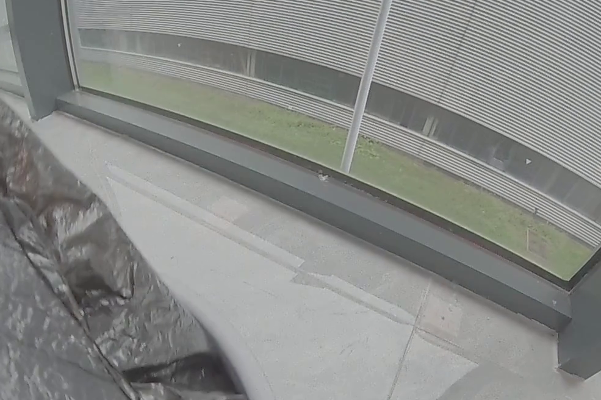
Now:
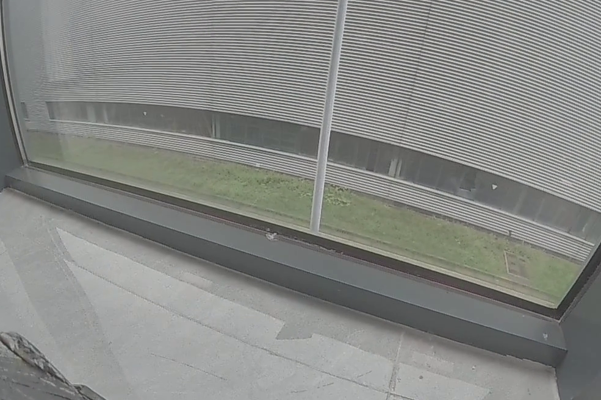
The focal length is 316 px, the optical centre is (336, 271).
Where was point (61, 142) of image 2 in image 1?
[110, 69]
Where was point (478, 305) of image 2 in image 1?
[500, 265]
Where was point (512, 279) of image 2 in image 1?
[533, 247]
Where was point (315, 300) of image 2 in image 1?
[356, 239]
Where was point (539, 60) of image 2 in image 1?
[589, 58]
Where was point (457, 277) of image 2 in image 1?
[484, 237]
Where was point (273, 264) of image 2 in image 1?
[322, 203]
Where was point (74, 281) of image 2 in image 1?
[132, 200]
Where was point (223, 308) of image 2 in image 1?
[274, 236]
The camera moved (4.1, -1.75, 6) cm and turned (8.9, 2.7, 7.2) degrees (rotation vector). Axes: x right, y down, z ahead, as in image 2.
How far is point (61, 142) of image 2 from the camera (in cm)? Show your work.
In image 1: (110, 69)
Lens distortion: too large to triangulate
Depth by eye ≈ 60.7 cm
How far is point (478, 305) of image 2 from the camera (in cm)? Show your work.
In image 1: (500, 265)
Lens distortion: too large to triangulate
Depth by eye ≈ 46.8 cm
